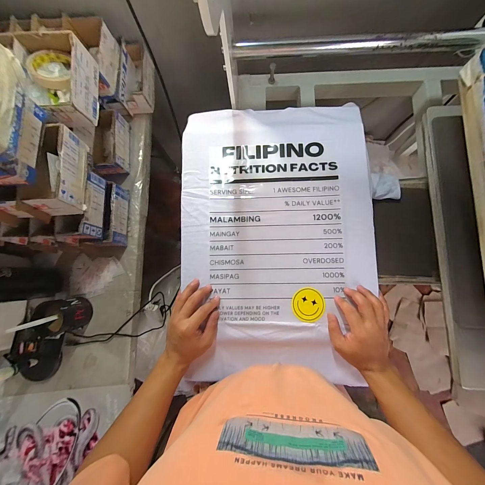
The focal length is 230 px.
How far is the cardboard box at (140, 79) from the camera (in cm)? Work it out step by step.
Endpoints: (139, 43), (139, 115)
Actual span ~ 20.4 cm
Span in the image = 115 - 43 = 72 px
Distance from the camera = focal length * actual span / span in the image = 230 * 20.4 / 72 = 65.2 cm
